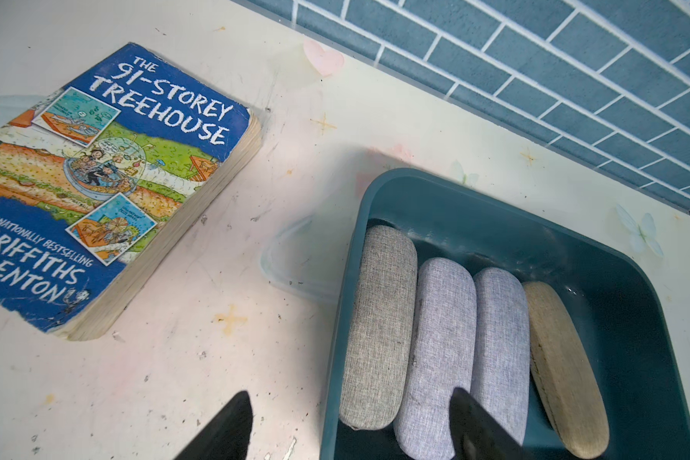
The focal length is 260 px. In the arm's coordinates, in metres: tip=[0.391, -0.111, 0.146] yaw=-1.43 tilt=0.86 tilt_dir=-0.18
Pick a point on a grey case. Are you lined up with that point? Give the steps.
Grey case: pixel (381, 330)
Spot straight below the gripper: (295, 363)
Offset right in the image ~ 0.061 m
Offset up in the image ~ 0.024 m
Image right, in the arm's axes = (cos(yaw), sin(yaw)) = (cos(-1.43), sin(-1.43)) = (0.140, -0.990)
Image up, in the arm's axes = (-sin(yaw), cos(yaw)) = (0.990, 0.140)
Move = offset right * image right + offset up * image up = 0.061 * (0.140, -0.990) + 0.024 * (0.990, 0.140) = (0.032, -0.057) m
Target = tip + move = (0.391, -0.111) + (0.032, -0.057) = (0.423, -0.168) m
Length of the move = sqrt(0.032**2 + (-0.057)**2) = 0.065 m
Lined up (within 0.02 m)? 0.065 >= 0.02, so no
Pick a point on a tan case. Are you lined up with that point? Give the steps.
Tan case: pixel (564, 370)
Spot straight below the gripper: (295, 363)
Offset right in the image ~ 0.253 m
Offset up in the image ~ -0.011 m
Image right, in the arm's axes = (cos(yaw), sin(yaw)) = (cos(-1.43), sin(-1.43)) = (0.140, -0.990)
Image up, in the arm's axes = (-sin(yaw), cos(yaw)) = (0.990, 0.140)
Move = offset right * image right + offset up * image up = 0.253 * (0.140, -0.990) + (-0.011) * (0.990, 0.140) = (0.025, -0.252) m
Target = tip + move = (0.391, -0.111) + (0.025, -0.252) = (0.416, -0.363) m
Length of the move = sqrt(0.025**2 + (-0.252)**2) = 0.253 m
Lined up (within 0.02 m)? 0.253 >= 0.02, so no
